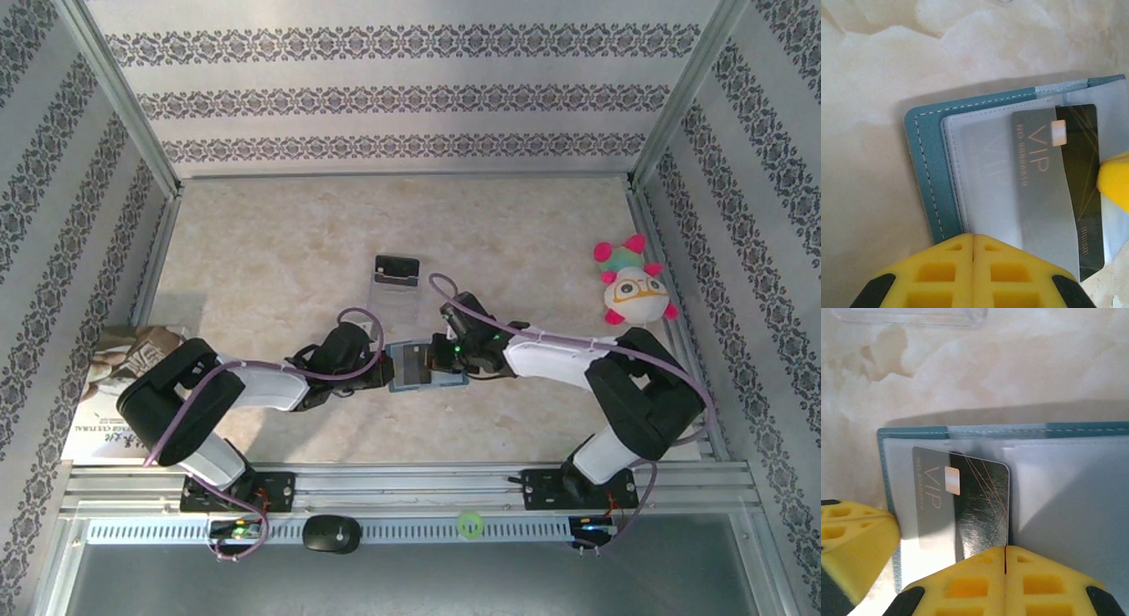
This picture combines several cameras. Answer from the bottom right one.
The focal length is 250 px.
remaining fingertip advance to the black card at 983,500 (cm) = 1
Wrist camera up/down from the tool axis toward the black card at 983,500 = up
